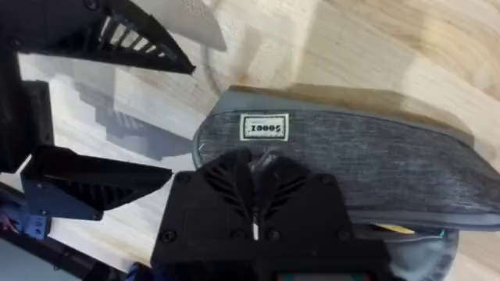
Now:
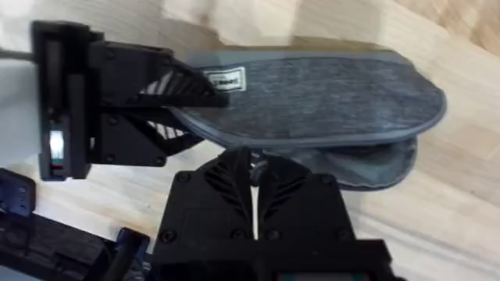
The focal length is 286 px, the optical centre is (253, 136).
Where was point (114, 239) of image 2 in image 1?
[126, 271]
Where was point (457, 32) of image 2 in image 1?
out of view
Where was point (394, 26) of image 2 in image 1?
[463, 108]
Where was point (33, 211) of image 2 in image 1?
[48, 235]
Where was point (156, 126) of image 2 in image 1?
hidden
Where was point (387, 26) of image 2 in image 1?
[456, 107]
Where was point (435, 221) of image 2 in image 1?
out of view
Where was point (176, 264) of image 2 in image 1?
on the gripper
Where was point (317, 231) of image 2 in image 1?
on the gripper
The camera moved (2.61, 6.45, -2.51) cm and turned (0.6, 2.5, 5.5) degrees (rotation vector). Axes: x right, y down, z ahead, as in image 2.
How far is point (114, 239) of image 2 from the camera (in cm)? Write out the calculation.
Same point in image 1: (126, 271)
Lens distortion: small
With the camera's turn undone = (126, 271) rotated by (-0.6, -2.5, -5.5) degrees = (124, 290)
Disparity in y = 290 - 239 = 51 px
Pixels from centre = 290 - 136 = 154 px
Depth = (focal length · move down - pixels from centre · move ahead) / disparity = (286 · 6.45 - 154 · (-2.51)) / 51 = (1844.7 - (-386.54)) / 51 = 2231.24 / 51 = 43.7 cm
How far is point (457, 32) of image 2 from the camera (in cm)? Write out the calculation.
Same point in image 1: out of view, so can't triangulate
Estimated depth ≈ 25.4 cm
